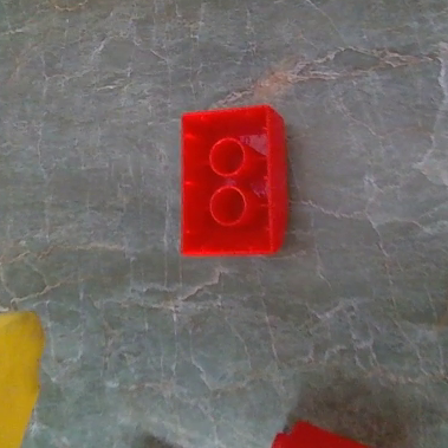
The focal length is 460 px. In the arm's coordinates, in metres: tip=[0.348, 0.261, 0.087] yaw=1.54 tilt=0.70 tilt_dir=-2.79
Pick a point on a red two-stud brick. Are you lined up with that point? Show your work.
Red two-stud brick: at (233, 181)
Going straight down, the gripper lands at: (335, 299)
Gap right in the image ≈ -0.030 m
Gap up in the image ≈ 0.039 m
Image right, in the arm's axes = (cos(yaw), sin(yaw)) = (cos(1.54), sin(1.54)) = (0.031, 1.000)
Image up, in the arm's axes = (-sin(yaw), cos(yaw)) = (-1.000, 0.031)
Move = gap right × image right + gap up × image up = -0.030 × (0.031, 1.000) + 0.039 × (-1.000, 0.031) = (-0.040, -0.029) m
Target = tip + move = (0.348, 0.261) + (-0.040, -0.029) = (0.308, 0.232) m
Length of the move = √((-0.040)² + (-0.029)²) = 0.049 m
Lined up (within 0.02 m)? 0.049 ≥ 0.02, so no
